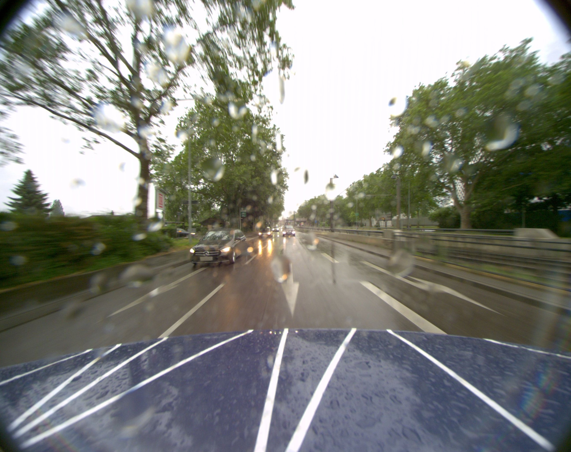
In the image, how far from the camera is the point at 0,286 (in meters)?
5.20

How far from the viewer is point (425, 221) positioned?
72.1 metres

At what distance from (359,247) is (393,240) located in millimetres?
3909

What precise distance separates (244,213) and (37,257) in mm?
32012

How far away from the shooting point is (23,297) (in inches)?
205

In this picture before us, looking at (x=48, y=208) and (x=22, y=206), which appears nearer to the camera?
(x=22, y=206)

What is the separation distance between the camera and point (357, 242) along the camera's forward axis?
15.2 meters

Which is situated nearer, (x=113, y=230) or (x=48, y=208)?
(x=113, y=230)

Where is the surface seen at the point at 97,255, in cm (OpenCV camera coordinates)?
(-719, 102, 763)

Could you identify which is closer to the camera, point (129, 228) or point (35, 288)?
point (35, 288)

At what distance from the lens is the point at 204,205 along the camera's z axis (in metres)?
42.2

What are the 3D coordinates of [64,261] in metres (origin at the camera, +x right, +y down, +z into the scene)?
(-7.15, 1.06, 6.44)

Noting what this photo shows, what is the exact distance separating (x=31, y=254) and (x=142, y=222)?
577 centimetres

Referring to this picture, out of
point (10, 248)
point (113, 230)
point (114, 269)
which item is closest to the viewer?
point (10, 248)

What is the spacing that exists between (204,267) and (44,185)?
43361 mm

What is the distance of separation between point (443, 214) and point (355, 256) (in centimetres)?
4297

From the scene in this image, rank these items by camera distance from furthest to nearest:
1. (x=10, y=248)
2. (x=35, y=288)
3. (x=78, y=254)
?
(x=78, y=254)
(x=35, y=288)
(x=10, y=248)

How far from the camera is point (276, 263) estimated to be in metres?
9.25

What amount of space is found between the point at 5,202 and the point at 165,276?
42512 mm

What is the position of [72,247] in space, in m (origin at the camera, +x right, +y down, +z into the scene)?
(-7.25, 0.66, 6.80)

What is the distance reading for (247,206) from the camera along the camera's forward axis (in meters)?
43.4

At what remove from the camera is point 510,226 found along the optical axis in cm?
3073

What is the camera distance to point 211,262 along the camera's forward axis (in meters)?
7.99
